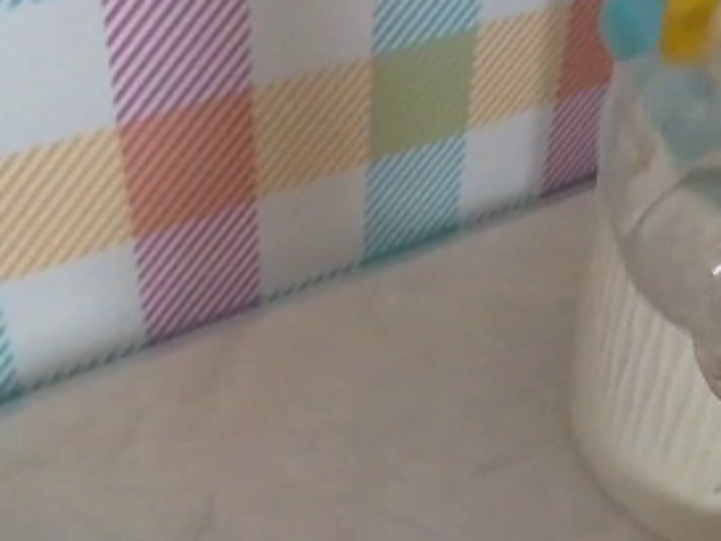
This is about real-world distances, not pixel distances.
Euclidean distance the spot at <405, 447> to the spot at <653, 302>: 48.9 cm.
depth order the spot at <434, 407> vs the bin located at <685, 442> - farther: The spot at <434, 407>.
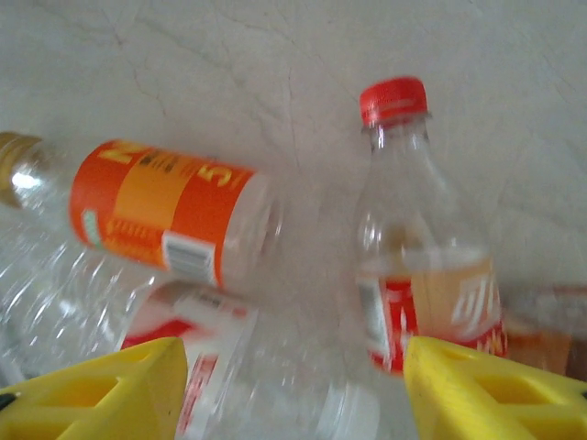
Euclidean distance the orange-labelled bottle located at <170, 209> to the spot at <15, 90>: 15.8 cm.
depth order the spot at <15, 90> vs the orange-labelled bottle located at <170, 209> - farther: The spot at <15, 90>.
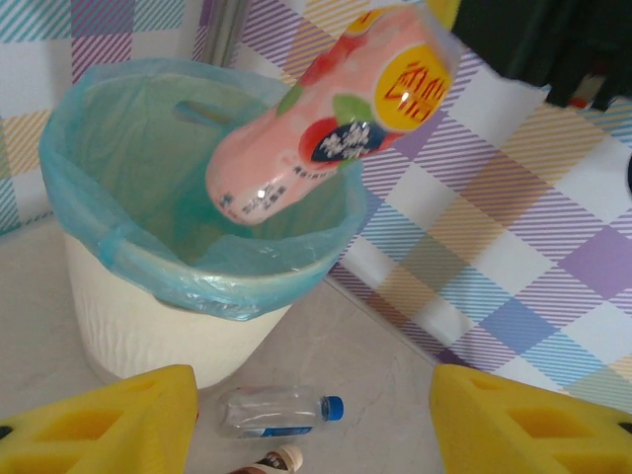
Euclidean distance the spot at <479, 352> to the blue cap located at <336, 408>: 34.2 cm.
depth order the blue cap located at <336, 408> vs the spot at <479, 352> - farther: The spot at <479, 352>.
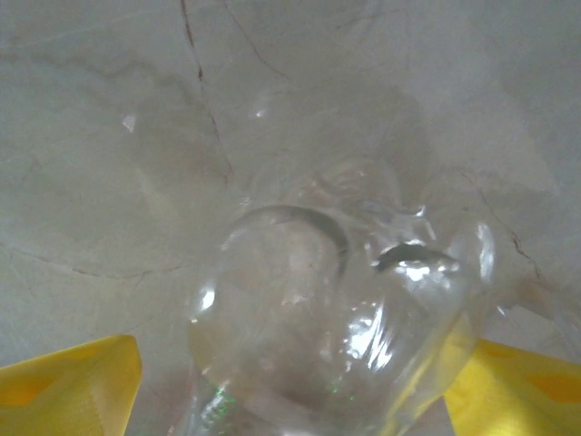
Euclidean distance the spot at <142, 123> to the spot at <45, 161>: 3.0 cm.
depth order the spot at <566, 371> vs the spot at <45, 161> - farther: The spot at <45, 161>.
